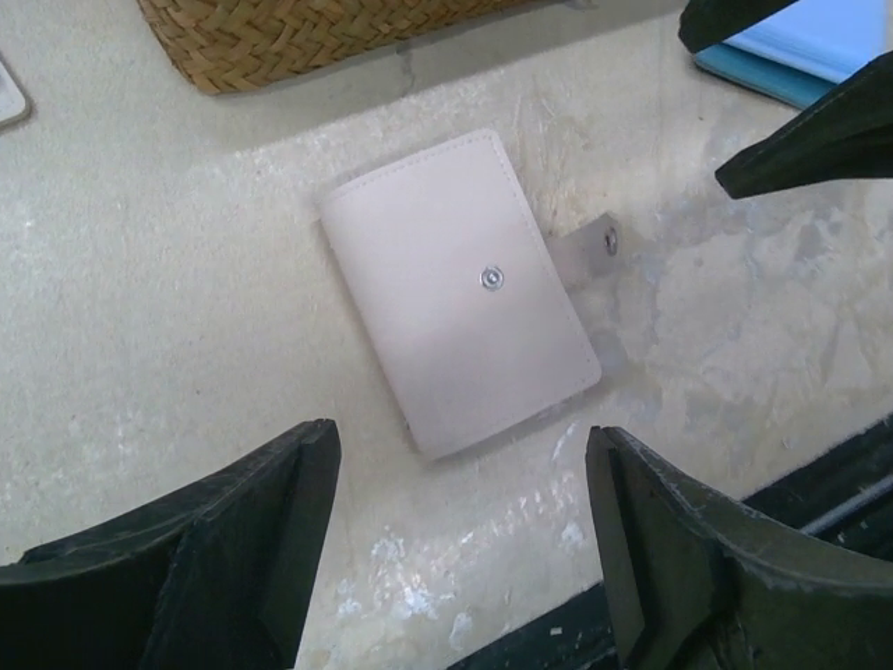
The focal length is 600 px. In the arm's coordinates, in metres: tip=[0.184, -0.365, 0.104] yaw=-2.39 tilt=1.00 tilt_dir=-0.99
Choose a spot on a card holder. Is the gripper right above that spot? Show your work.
Card holder: pixel (482, 345)
Where the gripper would land: (418, 432)
Error right in the picture ≈ 0.022 m
Error up in the picture ≈ 0.030 m
Picture right, in the arm's axes = (cos(yaw), sin(yaw)) = (cos(-2.39), sin(-2.39)) = (-0.731, -0.683)
Picture up, in the arm's axes = (-sin(yaw), cos(yaw)) = (0.683, -0.731)
Move = error right × picture right + error up × picture up = 0.022 × (-0.731, -0.683) + 0.030 × (0.683, -0.731) = (0.004, -0.037) m
Target = tip + move = (0.184, -0.365) + (0.004, -0.037) = (0.188, -0.402) m
Length of the move = √(0.004² + (-0.037)²) = 0.037 m
Lined up (within 0.02 m)? 0.037 ≥ 0.02, so no
